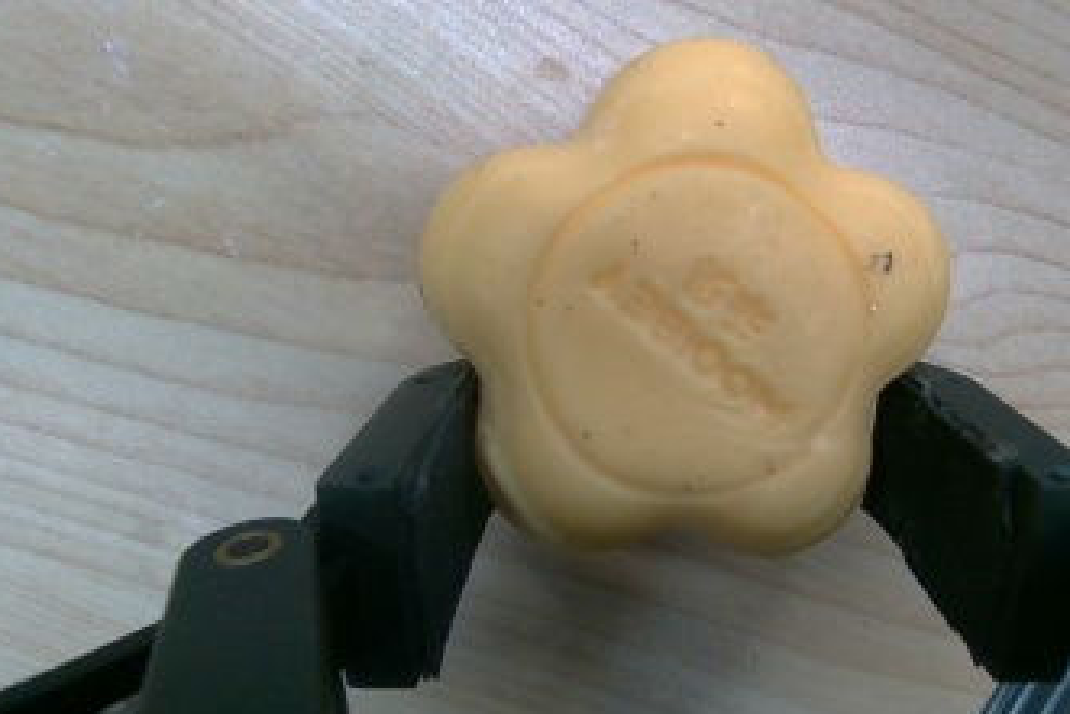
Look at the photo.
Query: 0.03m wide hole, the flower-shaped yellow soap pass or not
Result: no
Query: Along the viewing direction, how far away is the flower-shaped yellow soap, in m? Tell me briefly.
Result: From the viewpoint of this photo, the flower-shaped yellow soap is 0.068m away.
